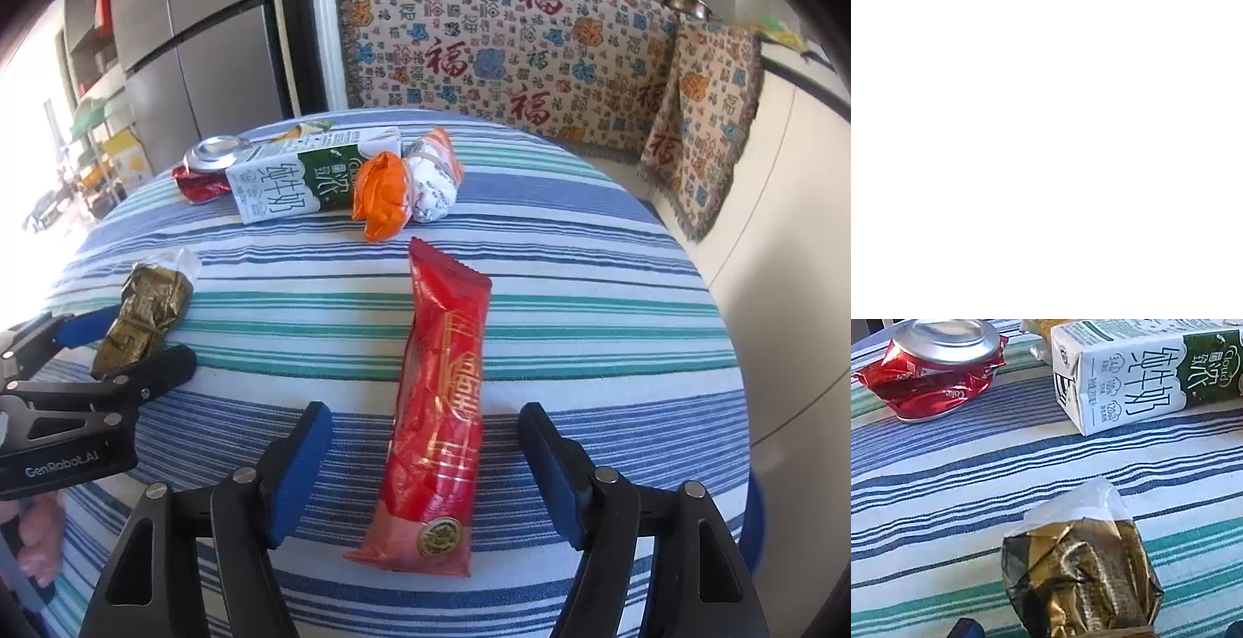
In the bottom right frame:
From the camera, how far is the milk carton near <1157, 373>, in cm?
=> 17.2
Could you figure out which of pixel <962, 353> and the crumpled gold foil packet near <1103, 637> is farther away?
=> pixel <962, 353>
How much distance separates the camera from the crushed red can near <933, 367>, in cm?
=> 18.6
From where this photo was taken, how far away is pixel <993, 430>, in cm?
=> 19.5
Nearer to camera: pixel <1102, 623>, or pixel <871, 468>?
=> pixel <1102, 623>
